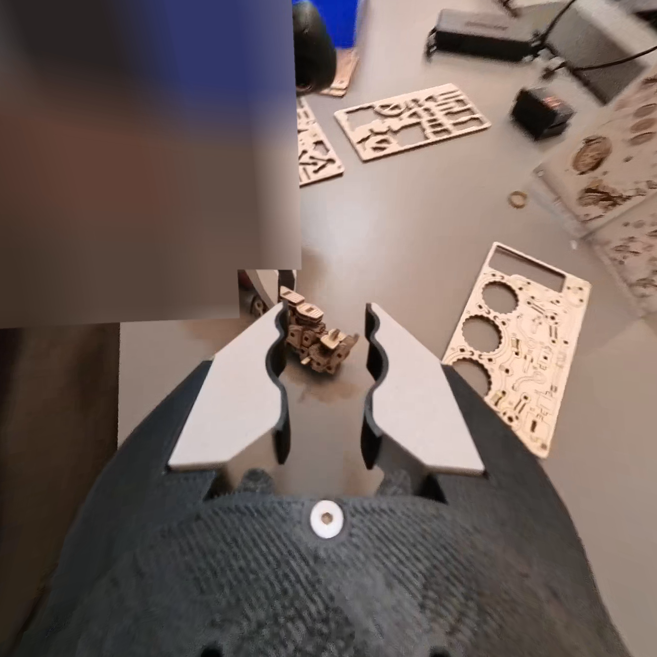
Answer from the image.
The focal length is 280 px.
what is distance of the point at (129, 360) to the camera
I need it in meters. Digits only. 0.226
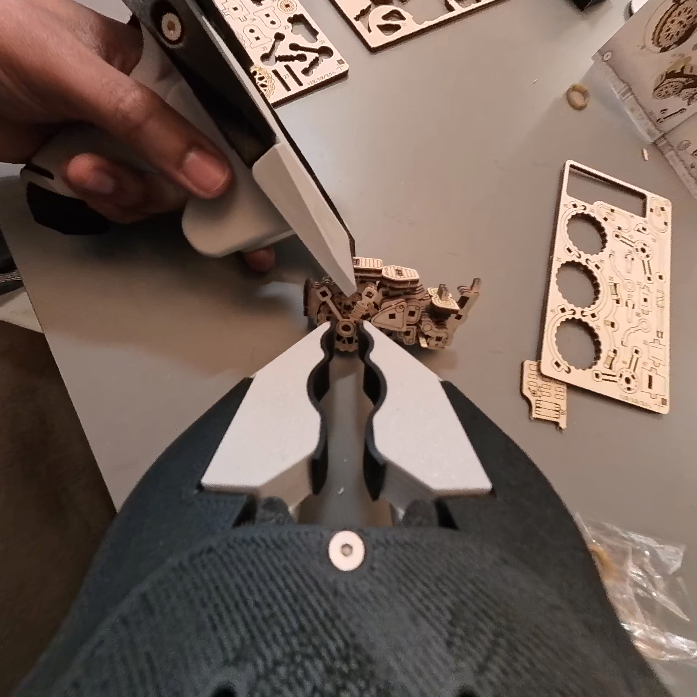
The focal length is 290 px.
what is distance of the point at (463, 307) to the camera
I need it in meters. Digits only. 0.149
